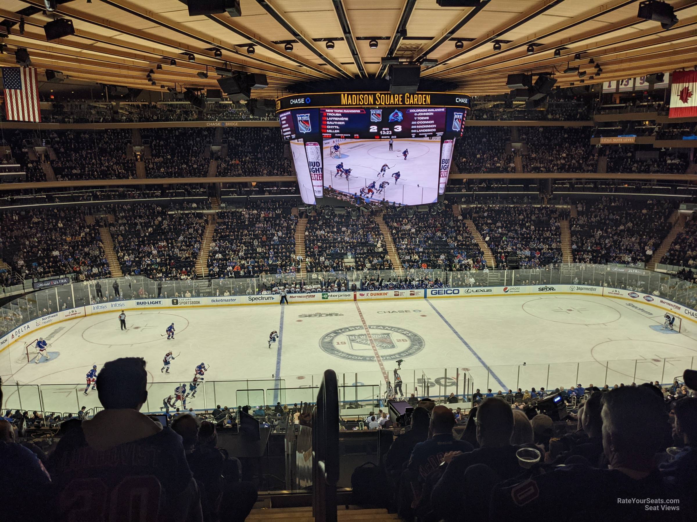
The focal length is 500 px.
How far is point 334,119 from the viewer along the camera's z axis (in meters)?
19.3

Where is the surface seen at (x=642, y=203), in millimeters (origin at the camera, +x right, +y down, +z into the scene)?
(22271, -4362, 37688)

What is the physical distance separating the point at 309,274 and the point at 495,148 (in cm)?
2056

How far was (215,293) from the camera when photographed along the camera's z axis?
92.7ft

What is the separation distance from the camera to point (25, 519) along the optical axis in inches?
79.3

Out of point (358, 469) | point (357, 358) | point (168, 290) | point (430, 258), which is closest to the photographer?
point (358, 469)

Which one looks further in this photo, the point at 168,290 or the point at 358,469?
the point at 168,290

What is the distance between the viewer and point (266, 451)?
6.30m

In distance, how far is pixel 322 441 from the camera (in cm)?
238

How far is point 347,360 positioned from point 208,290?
12.0 meters

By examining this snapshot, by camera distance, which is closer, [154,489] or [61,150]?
[154,489]

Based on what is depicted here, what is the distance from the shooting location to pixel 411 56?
11914 millimetres

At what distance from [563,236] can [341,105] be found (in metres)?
24.8

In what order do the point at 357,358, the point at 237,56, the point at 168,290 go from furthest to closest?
the point at 168,290 > the point at 357,358 > the point at 237,56

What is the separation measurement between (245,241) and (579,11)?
95.2 ft

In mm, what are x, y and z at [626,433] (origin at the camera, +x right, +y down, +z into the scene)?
(1292, 803, 2316)

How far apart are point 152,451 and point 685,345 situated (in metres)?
24.1

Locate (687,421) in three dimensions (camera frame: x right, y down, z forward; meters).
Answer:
(2.06, 0.98, 3.03)

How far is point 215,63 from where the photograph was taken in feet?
41.1

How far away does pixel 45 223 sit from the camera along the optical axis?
3216 centimetres

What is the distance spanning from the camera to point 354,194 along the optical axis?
23250 mm

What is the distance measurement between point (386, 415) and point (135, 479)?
11.6m

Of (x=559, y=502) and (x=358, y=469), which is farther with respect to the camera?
(x=358, y=469)
